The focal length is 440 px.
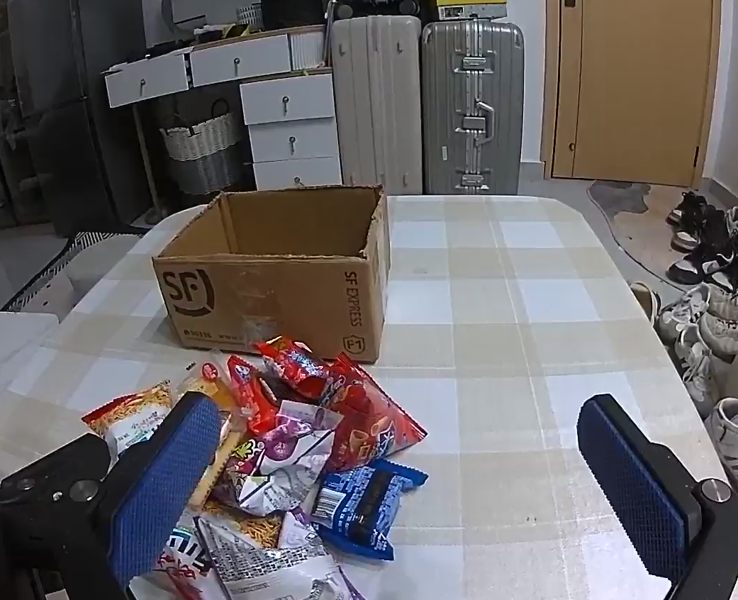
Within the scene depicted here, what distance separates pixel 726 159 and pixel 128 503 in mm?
2832

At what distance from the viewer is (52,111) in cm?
153.5

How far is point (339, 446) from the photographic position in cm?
26.0

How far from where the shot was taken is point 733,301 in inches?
39.91

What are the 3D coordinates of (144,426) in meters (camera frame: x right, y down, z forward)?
(-0.158, 0.090, 0.268)

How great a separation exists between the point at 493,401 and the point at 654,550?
0.866 ft

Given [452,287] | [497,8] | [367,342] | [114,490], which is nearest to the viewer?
[114,490]

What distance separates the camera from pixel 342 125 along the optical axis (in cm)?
159.5

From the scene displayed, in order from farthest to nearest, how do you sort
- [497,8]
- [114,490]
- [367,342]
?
[497,8]
[367,342]
[114,490]

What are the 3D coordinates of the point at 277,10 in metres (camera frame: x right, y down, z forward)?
(-0.376, -1.114, 1.395)

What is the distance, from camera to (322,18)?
4.712 ft

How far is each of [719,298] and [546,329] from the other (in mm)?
1143

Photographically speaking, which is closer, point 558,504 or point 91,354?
point 558,504

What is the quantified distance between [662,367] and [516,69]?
4.571 feet

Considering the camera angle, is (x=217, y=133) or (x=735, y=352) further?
(x=217, y=133)

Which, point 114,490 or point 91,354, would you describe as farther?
point 91,354

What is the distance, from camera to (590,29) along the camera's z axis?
1641 mm

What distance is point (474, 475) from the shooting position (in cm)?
26.8

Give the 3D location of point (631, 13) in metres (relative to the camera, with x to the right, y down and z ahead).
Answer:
(1.304, -1.439, 1.540)

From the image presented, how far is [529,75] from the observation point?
5.943ft

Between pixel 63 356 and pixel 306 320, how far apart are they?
1.071ft

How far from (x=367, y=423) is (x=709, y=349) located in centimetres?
109.4

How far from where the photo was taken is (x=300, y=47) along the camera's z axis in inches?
56.07
